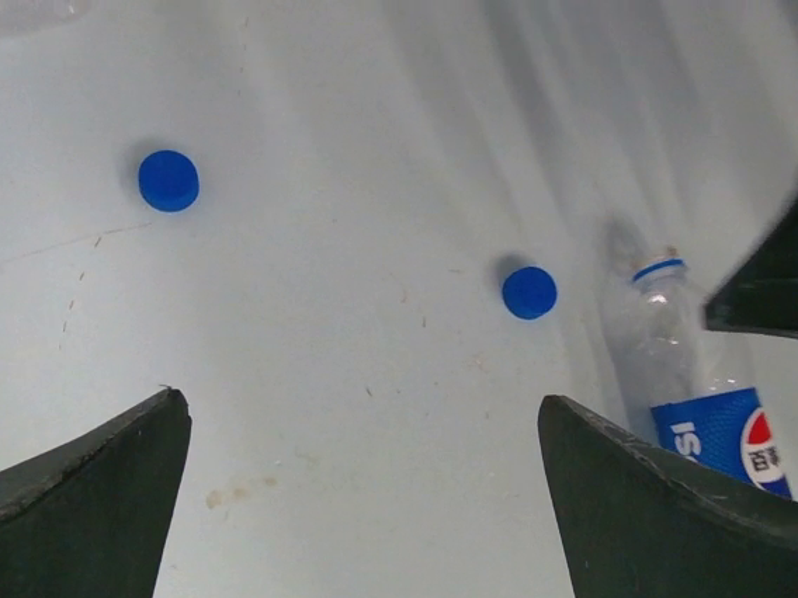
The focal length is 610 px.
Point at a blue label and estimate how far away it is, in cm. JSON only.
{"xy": [714, 428], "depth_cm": 31.7}
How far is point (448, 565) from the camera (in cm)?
31.5
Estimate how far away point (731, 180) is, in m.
0.42
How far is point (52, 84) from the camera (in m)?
0.32
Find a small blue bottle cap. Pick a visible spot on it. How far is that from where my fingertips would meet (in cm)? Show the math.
Where the fingertips would meet: at (359, 410), depth ~ 14.9 cm
Small blue bottle cap: at (169, 178), depth ~ 31.0 cm
Forward = object depth - fingertip depth = 31.0 - 14.9 = 16.1 cm
Right of the fingertips ~ -10.1 cm
Down from the fingertips ~ -10.0 cm
Total distance = sqrt(forward**2 + right**2 + down**2) = sqrt(16.1**2 + (-10.1)**2 + (-10.0)**2) = 21.5 cm
